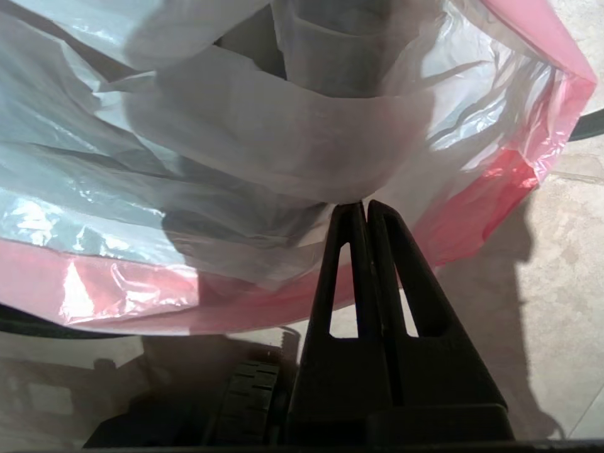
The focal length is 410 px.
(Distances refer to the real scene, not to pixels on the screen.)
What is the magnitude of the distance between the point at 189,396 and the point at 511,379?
45.5 centimetres

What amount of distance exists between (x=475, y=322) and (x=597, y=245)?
0.503 feet

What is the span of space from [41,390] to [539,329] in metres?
0.730

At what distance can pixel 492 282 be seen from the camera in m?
0.430

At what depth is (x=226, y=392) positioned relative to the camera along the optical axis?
0.473 meters

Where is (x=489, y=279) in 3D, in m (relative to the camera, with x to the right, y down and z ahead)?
(0.206, 0.058, 0.430)

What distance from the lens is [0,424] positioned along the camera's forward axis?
73.1 centimetres

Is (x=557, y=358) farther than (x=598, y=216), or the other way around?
(x=557, y=358)

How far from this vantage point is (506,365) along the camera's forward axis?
0.488m

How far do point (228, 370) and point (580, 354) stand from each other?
45.4cm

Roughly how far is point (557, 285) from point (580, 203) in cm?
9.9

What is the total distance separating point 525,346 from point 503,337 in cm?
3.2

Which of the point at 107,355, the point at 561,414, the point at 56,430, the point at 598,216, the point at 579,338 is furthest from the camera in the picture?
the point at 56,430

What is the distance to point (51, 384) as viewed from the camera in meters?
0.656

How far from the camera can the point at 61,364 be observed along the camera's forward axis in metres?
0.628

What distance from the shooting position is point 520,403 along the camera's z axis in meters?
0.521

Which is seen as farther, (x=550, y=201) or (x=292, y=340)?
(x=292, y=340)

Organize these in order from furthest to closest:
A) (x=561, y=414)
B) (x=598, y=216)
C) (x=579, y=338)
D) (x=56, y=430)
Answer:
(x=56, y=430) → (x=561, y=414) → (x=579, y=338) → (x=598, y=216)

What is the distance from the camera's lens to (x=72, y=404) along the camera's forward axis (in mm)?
676

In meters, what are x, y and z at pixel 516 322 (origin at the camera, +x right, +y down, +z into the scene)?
(0.248, 0.112, 0.451)

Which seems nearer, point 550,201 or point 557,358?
point 550,201

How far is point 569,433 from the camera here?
1.779ft

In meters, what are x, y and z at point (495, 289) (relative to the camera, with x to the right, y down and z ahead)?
(0.215, 0.070, 0.435)
